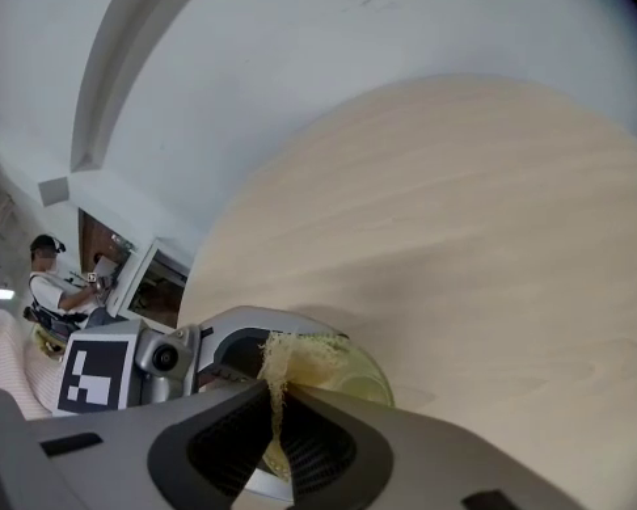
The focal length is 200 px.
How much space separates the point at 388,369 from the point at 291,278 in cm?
16.4

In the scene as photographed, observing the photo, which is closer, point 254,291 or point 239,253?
point 254,291

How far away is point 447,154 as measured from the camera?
26.2 centimetres

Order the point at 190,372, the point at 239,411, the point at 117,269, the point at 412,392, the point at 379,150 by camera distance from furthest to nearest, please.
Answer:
1. the point at 117,269
2. the point at 379,150
3. the point at 412,392
4. the point at 190,372
5. the point at 239,411

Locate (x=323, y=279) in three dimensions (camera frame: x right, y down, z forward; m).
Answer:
(0.006, 0.030, 0.242)

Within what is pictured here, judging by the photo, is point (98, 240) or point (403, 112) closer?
point (403, 112)

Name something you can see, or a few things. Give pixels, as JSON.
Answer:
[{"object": "sponge", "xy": [302, 357]}]

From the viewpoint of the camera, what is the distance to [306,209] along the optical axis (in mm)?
340

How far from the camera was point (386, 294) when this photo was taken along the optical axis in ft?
0.646

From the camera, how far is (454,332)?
0.489 feet

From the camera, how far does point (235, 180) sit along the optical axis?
85.2cm

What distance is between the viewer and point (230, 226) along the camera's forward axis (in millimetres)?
463

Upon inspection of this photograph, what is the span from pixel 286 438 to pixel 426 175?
0.319 meters

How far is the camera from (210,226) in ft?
3.579

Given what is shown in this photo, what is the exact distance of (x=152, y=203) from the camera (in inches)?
38.53

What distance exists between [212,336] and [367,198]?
0.258m

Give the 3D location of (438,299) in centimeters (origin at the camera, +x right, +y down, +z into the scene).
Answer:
(11.1, 3.8, 17.1)

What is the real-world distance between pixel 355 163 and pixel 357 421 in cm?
36.6
